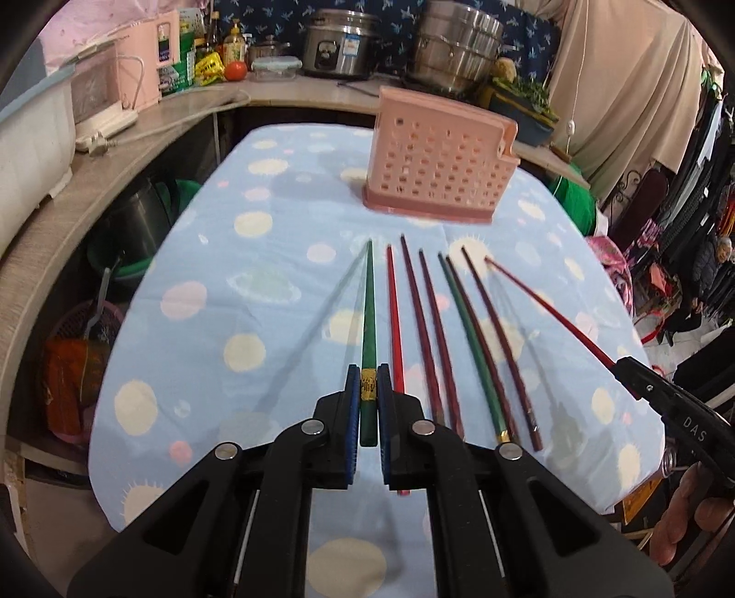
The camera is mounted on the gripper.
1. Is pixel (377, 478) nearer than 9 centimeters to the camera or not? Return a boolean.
false
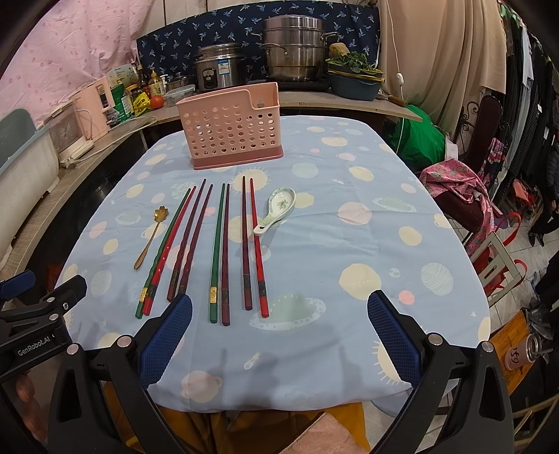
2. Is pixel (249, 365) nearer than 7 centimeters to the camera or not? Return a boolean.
false
